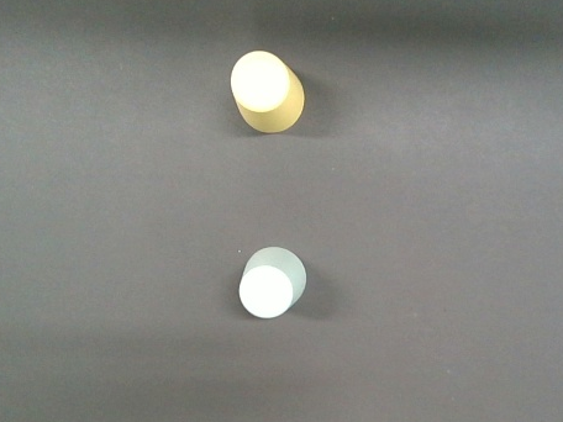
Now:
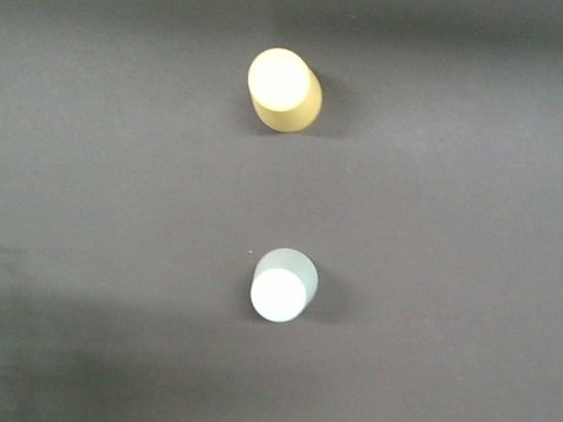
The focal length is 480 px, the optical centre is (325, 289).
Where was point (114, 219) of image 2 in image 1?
[105, 222]
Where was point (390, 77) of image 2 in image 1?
[371, 76]
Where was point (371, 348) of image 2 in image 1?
[360, 343]
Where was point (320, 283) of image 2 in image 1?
[308, 280]
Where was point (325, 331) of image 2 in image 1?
[315, 327]
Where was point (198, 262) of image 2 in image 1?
[188, 262]
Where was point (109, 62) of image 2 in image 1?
[96, 69]
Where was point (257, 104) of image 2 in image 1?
[240, 106]
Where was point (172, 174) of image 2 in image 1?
[160, 177]
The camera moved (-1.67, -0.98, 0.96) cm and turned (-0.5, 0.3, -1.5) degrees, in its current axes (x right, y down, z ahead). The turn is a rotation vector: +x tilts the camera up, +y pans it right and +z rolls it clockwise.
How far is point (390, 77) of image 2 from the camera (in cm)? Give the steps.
Match in image 1: (371, 76)
Lens distortion: small
With the camera's turn undone = (371, 76) rotated by (0.5, -0.3, 1.5) degrees = (374, 72)
Parallax in x = 374 − 390 = -16 px
Pixels from centre = 374 − 325 = 49 px
Depth = (focal length × move right − pixels from centre × move ahead) / parallax = (480 × (-1.67) − 49 × 0.96) / (-16) = (-801.6 − 47.04) / (-16) = -848.64 / (-16) = 53.0 cm
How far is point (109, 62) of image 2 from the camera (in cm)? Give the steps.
Match in image 1: (96, 69)
Lens distortion: small
With the camera's turn undone = (96, 69) rotated by (0.5, -0.3, 1.5) degrees = (98, 57)
Parallax in x = 98 − 109 = -11 px
Pixels from centre = 98 − 325 = -227 px
Depth = (focal length × move right − pixels from centre × move ahead) / parallax = (480 × (-1.67) − (-227) × 0.96) / (-11) = (-801.6 − (-217.92)) / (-11) = -583.68 / (-11) = 53.1 cm
